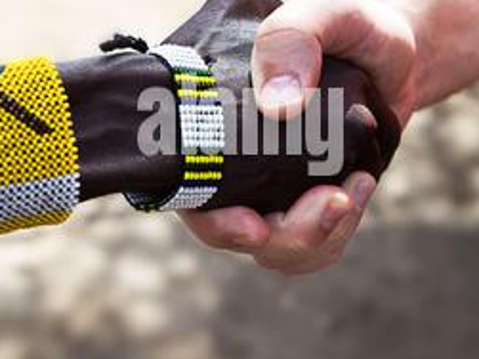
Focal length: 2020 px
the spot at [96, 88] z distance from camera	87.7 cm
distance from camera to the black and white beaded bracelet located at [191, 132]	88.2 cm
the spot at [294, 233] range from camera	92.1 cm
measured depth of the spot at [352, 159]	93.4 cm
the spot at [247, 92] camera depth	91.0 cm
the black and white beaded bracelet located at [191, 132] / the spot at [96, 88] distance	4.6 cm
